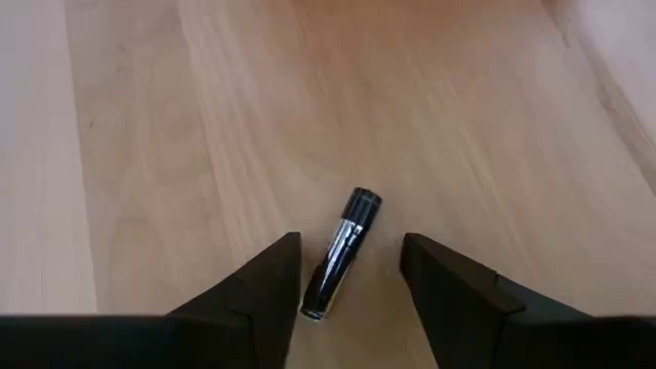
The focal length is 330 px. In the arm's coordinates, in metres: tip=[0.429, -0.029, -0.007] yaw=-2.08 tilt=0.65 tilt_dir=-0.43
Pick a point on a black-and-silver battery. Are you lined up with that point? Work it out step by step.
Black-and-silver battery: at (338, 252)
Going straight down, the gripper lands at: (361, 245)
Gap right in the picture ≈ -0.007 m
Gap up in the picture ≈ -0.003 m
Picture right, in the arm's axes = (cos(yaw), sin(yaw)) = (cos(-2.08), sin(-2.08)) = (-0.487, -0.873)
Picture up, in the arm's axes = (-sin(yaw), cos(yaw)) = (0.873, -0.487)
Move = gap right · picture right + gap up · picture up = -0.007 · (-0.487, -0.873) + (-0.003) · (0.873, -0.487) = (0.001, 0.008) m
New position = tip + move = (0.429, -0.029) + (0.001, 0.008) = (0.430, -0.021) m
Length of the move = √(0.001² + 0.008²) = 0.008 m
Lined up (within 0.02 m)? 0.008 < 0.02, so yes
